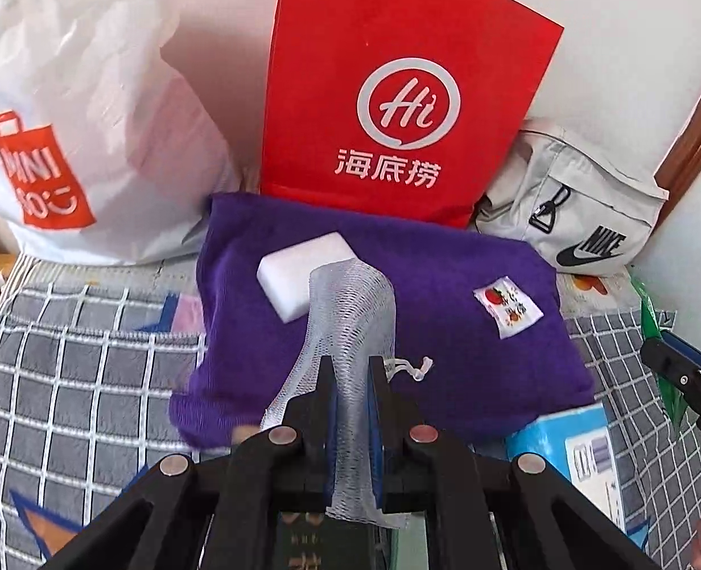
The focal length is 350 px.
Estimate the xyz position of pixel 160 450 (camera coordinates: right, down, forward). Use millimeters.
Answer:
(-133, 117, 200)

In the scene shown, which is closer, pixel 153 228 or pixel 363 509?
pixel 363 509

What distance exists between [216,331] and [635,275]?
2.630 feet

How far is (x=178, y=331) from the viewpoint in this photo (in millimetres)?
258

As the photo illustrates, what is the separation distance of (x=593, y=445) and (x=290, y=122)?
0.36 metres

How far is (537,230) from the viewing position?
1.212 ft

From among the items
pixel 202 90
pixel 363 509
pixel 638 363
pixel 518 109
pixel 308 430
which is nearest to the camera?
pixel 308 430

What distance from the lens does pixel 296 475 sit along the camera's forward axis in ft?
0.22

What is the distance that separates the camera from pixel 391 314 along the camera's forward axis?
6.20 inches

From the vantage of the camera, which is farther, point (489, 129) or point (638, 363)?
point (638, 363)

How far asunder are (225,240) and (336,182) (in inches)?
4.51

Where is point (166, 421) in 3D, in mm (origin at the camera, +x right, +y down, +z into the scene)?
(-132, 99, 214)

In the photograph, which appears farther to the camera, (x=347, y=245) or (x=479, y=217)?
(x=479, y=217)

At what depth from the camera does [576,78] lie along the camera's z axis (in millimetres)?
339

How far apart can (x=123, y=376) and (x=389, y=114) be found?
0.30 m

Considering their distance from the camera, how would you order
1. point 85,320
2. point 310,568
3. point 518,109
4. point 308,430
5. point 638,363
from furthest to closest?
point 638,363, point 518,109, point 85,320, point 310,568, point 308,430

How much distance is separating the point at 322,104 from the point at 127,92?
0.494 ft

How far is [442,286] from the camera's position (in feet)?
1.15

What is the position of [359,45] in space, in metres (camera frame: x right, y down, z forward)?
(0.006, -0.172, 0.209)

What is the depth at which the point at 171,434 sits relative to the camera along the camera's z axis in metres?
0.21

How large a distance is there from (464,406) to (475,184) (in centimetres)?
21.2

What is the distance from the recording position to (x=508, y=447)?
0.26 metres

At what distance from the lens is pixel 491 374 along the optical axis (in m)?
0.30
